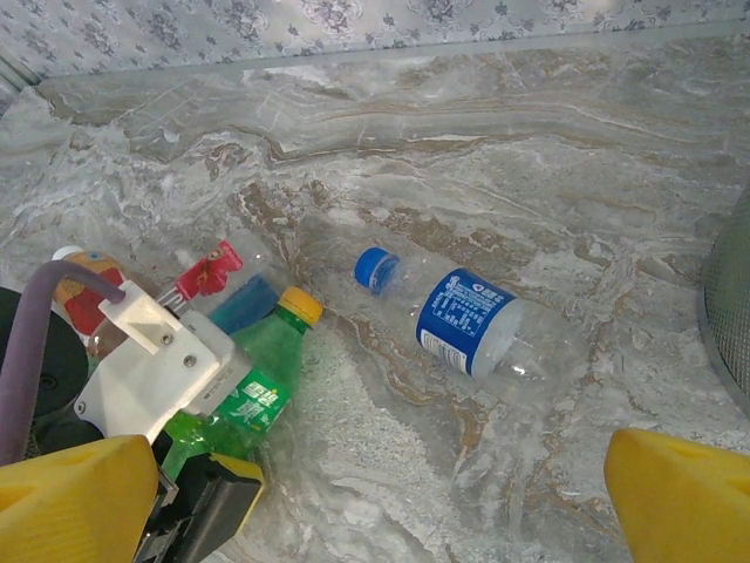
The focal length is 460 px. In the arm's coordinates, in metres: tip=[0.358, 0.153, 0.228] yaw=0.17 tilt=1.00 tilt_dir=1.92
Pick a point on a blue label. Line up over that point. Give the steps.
Blue label: at (459, 310)
Spot straight below the gripper: (480, 517)
Error right in the image ≈ 0.008 m (as if seen from straight overhead; perspective puts the point's pixel left of the landing spot)
Error up in the image ≈ 0.103 m
Image right, in the arm's axes = (cos(yaw), sin(yaw)) = (cos(0.17), sin(0.17)) = (0.986, 0.169)
Image up, in the arm's axes = (-sin(yaw), cos(yaw)) = (-0.169, 0.986)
Move = error right · image right + error up · image up = 0.008 · (0.986, 0.169) + 0.103 · (-0.169, 0.986) = (-0.010, 0.103) m
New position = tip + move = (0.358, 0.153) + (-0.010, 0.103) = (0.348, 0.256) m
Length of the move = √((-0.010)² + 0.103²) = 0.103 m
Lined up to begin with (within 0.02 m)? 0.103 ≥ 0.02, so no
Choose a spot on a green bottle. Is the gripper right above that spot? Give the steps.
Green bottle: at (240, 421)
Spot straight below the gripper: (480, 517)
Error right in the image ≈ -0.133 m
Error up in the image ≈ 0.053 m
Image right, in the arm's axes = (cos(yaw), sin(yaw)) = (cos(0.17), sin(0.17)) = (0.986, 0.169)
Image up, in the arm's axes = (-sin(yaw), cos(yaw)) = (-0.169, 0.986)
Move = error right · image right + error up · image up = -0.133 · (0.986, 0.169) + 0.053 · (-0.169, 0.986) = (-0.140, 0.030) m
New position = tip + move = (0.358, 0.153) + (-0.140, 0.030) = (0.218, 0.183) m
Length of the move = √((-0.140)² + 0.030²) = 0.143 m
Lined up (within 0.02 m)? 0.143 ≥ 0.02, so no
